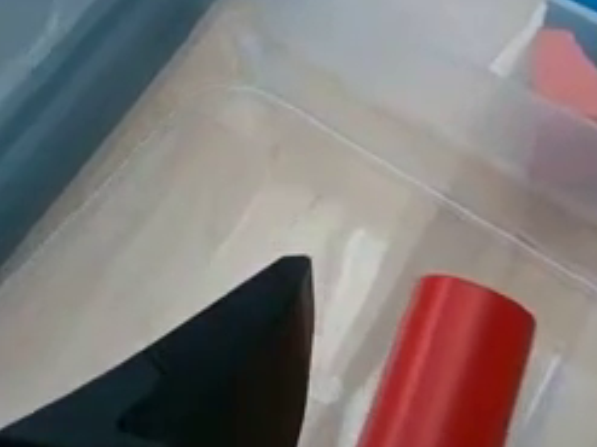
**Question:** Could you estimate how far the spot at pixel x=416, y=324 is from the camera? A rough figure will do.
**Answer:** Depth: 17 centimetres.

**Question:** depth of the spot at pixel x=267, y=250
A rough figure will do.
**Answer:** Looks like 21 centimetres.

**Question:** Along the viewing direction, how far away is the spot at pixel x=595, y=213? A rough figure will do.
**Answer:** Its depth is about 20 centimetres.

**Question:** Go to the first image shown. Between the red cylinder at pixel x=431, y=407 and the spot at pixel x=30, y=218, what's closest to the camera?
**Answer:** I'd say the red cylinder at pixel x=431, y=407.

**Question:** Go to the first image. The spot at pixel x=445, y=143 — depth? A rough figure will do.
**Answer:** Somewhere near 22 centimetres.

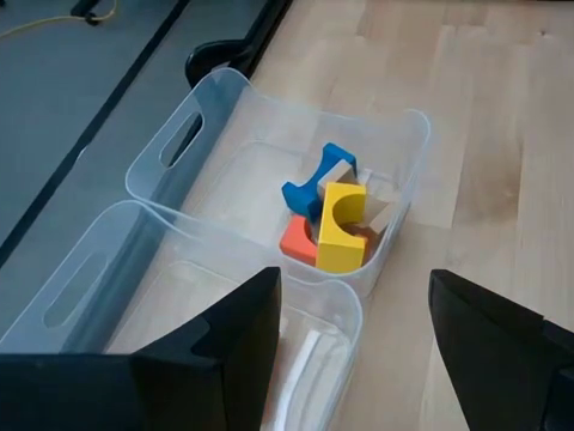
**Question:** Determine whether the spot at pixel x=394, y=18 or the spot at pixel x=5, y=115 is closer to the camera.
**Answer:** The spot at pixel x=394, y=18 is in front.

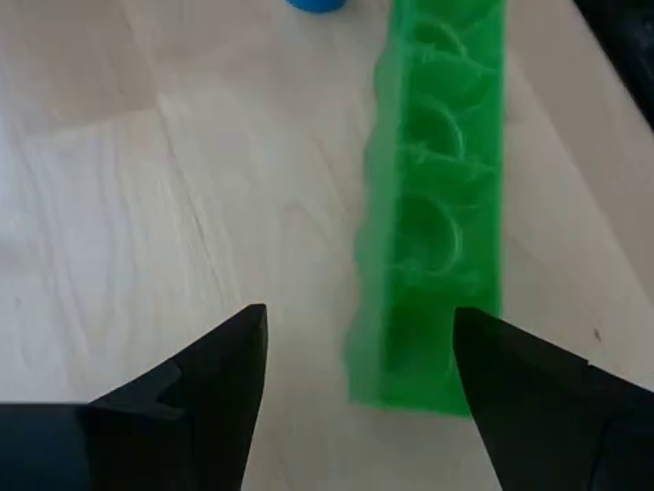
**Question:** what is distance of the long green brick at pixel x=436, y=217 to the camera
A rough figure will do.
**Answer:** 12 centimetres, roughly.

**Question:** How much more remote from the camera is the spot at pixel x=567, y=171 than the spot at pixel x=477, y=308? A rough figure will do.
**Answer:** About 7 centimetres.

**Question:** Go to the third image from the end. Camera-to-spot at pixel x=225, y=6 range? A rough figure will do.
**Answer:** Approximately 25 centimetres.

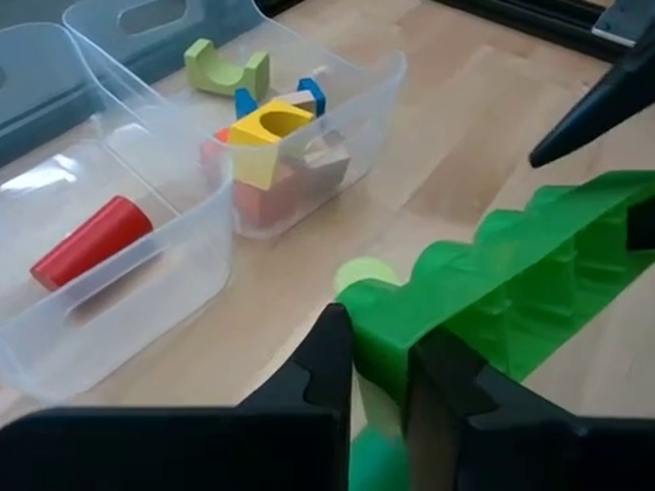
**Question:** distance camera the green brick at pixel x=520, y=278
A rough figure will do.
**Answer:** The green brick at pixel x=520, y=278 sits about 10 centimetres away.

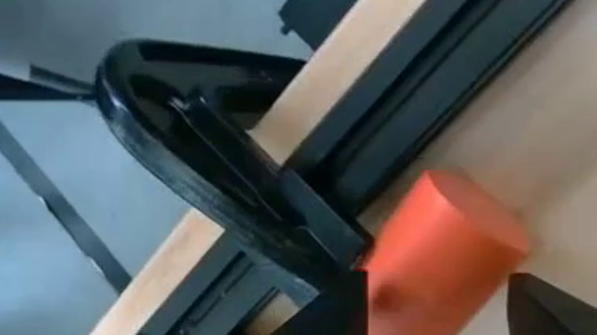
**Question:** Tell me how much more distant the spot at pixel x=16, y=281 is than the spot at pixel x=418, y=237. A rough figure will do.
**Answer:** It's 115 centimetres farther away.

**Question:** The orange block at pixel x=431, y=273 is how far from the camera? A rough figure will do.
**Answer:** The orange block at pixel x=431, y=273 sits about 11 centimetres away.

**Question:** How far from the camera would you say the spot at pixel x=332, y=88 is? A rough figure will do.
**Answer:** I'd estimate 14 centimetres.

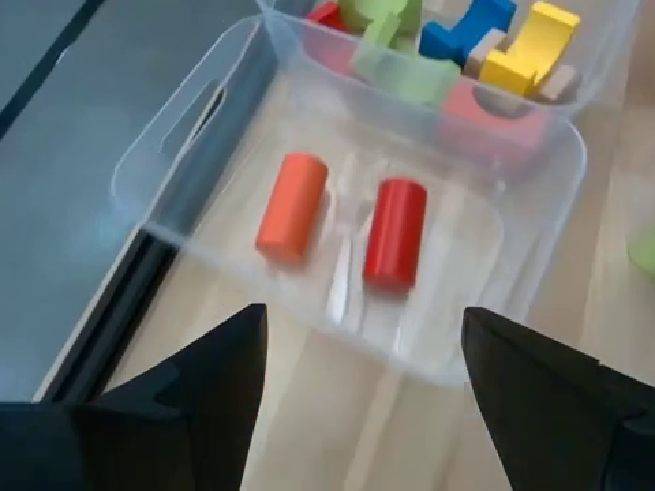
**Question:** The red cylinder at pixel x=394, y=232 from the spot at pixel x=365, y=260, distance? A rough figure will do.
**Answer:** That's roughly 2 centimetres.

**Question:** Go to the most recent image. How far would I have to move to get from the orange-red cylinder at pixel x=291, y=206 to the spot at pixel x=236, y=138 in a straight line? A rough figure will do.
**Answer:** Best guess: 8 centimetres.

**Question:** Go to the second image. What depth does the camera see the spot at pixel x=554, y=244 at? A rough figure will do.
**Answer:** I'd say 28 centimetres.

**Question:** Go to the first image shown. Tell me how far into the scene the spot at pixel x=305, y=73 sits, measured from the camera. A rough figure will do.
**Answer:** Around 24 centimetres.

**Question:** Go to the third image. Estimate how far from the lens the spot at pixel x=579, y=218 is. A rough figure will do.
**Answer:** 17 centimetres or so.

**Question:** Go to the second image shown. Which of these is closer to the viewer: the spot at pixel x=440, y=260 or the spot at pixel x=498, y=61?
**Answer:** The spot at pixel x=440, y=260 is closer.

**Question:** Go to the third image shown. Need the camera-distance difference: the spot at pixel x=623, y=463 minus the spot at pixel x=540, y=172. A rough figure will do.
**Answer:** -12 centimetres.

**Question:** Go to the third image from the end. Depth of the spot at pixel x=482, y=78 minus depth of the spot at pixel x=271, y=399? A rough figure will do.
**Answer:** Around 36 centimetres, I think.

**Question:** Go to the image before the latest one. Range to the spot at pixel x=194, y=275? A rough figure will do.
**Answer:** Estimated at 16 centimetres.

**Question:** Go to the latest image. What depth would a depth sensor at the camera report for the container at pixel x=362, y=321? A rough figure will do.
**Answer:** Close to 26 centimetres.

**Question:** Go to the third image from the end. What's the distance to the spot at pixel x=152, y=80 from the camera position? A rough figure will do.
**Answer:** The spot at pixel x=152, y=80 sits about 37 centimetres away.

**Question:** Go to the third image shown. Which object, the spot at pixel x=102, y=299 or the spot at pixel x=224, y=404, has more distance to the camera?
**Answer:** The spot at pixel x=102, y=299 is farther.

